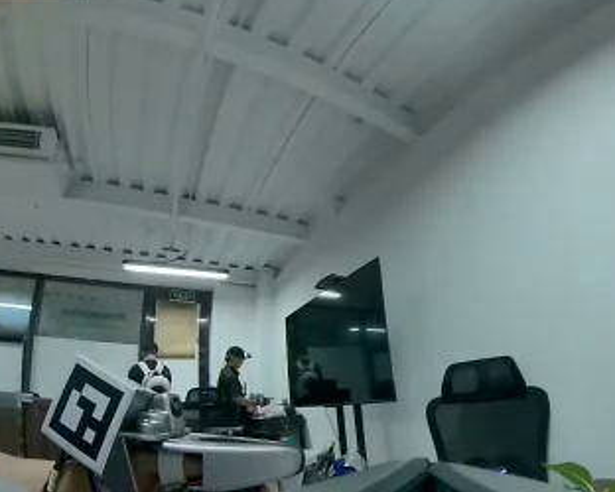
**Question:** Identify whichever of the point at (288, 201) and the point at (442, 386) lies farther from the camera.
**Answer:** That's the point at (288, 201).

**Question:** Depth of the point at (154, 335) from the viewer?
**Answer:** It's 3.98 m away.

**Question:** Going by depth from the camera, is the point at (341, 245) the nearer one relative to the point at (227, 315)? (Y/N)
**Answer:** Y.

